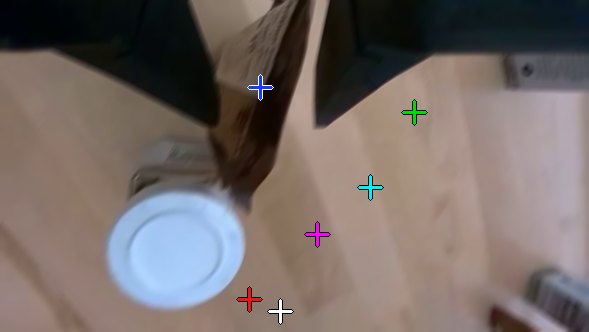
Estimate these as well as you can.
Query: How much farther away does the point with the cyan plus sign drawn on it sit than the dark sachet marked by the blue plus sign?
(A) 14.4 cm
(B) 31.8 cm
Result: A
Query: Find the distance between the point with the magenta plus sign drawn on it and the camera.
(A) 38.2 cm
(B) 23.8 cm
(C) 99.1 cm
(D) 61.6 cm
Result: B
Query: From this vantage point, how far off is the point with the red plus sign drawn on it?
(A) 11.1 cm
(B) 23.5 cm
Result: B
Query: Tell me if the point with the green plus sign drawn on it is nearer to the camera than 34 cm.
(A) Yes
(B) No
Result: A
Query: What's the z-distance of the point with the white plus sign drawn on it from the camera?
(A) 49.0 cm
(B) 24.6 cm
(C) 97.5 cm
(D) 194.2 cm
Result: B
